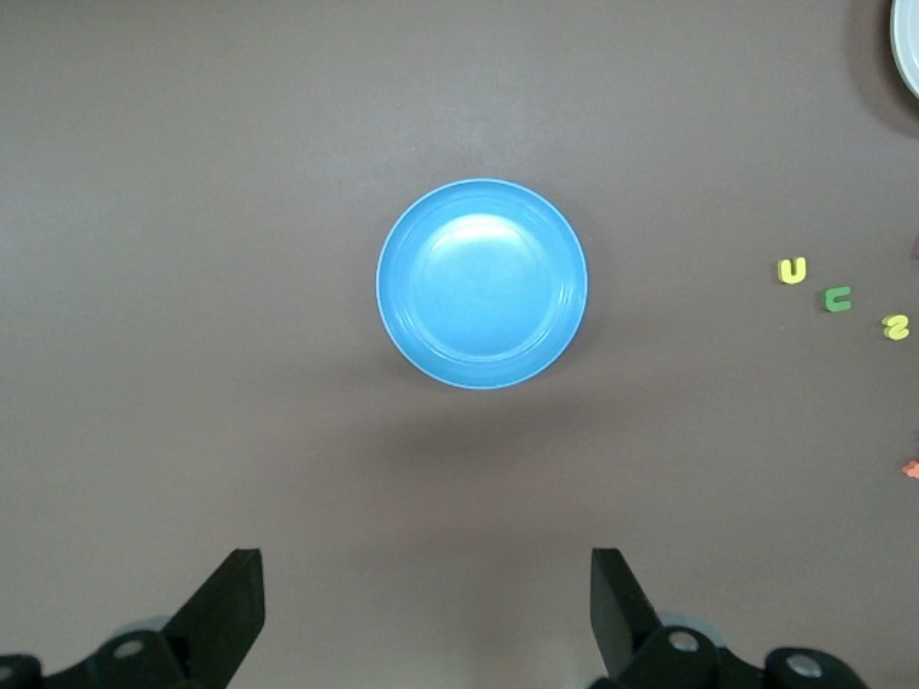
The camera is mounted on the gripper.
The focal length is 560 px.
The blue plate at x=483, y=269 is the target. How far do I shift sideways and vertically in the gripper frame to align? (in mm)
Move 28 millimetres to the right and 108 millimetres up.
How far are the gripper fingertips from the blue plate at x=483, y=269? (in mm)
It measures 398 millimetres.
